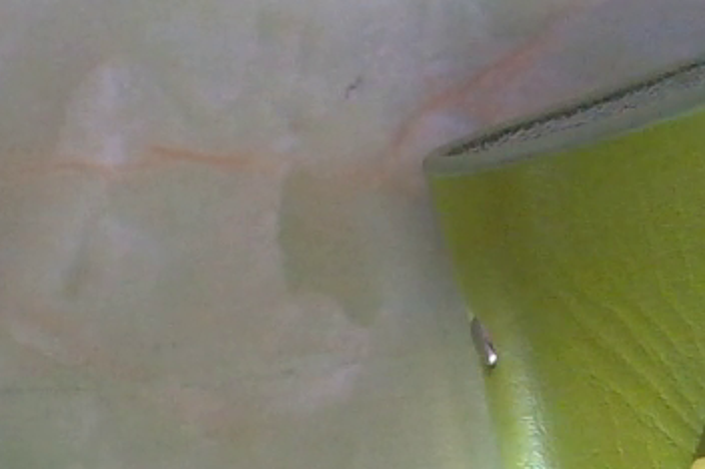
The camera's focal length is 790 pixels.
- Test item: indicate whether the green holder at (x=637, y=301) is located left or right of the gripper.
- Confirmed: right.
